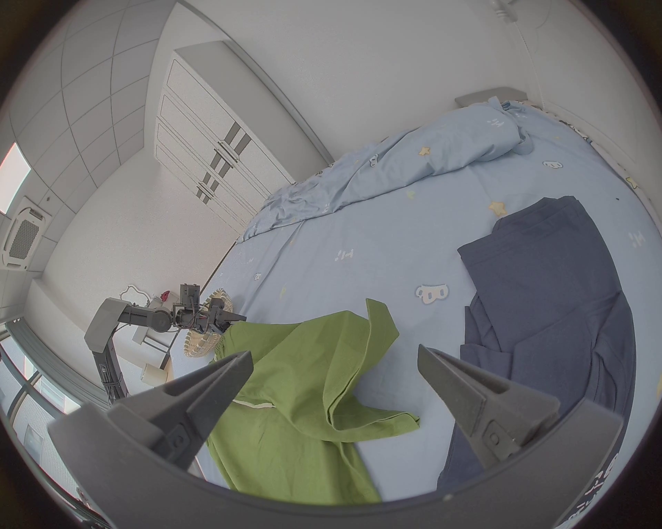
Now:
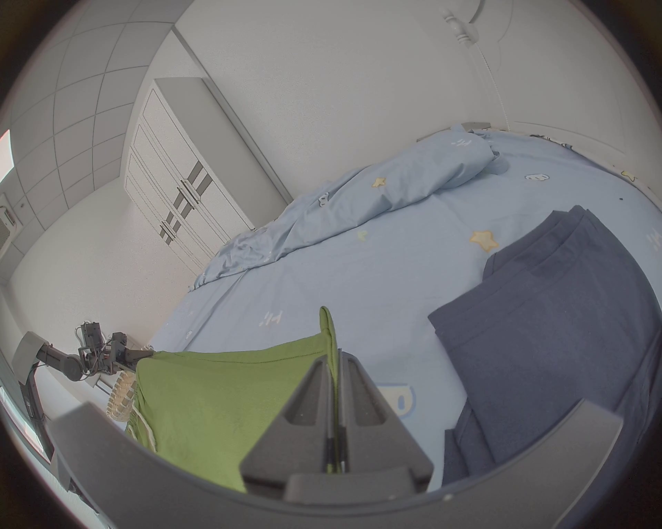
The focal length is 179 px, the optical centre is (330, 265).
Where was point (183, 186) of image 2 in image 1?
[220, 147]
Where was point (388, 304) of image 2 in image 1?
[432, 242]
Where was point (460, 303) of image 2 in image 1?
[476, 243]
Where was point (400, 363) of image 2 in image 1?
[441, 274]
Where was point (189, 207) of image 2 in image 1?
[228, 166]
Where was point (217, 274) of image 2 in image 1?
[270, 226]
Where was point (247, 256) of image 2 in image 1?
[302, 209]
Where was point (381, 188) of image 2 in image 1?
[426, 157]
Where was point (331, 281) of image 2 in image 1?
[390, 228]
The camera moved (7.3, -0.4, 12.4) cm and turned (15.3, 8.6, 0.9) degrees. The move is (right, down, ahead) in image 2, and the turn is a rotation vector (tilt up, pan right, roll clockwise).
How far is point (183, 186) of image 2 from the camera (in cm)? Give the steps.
Same point in image 1: (220, 147)
Lens distortion: too large to triangulate
Estimated depth: about 111.7 cm
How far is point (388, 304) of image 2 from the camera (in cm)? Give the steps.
Same point in image 1: (432, 242)
Lens distortion: too large to triangulate
Estimated depth: about 19.4 cm
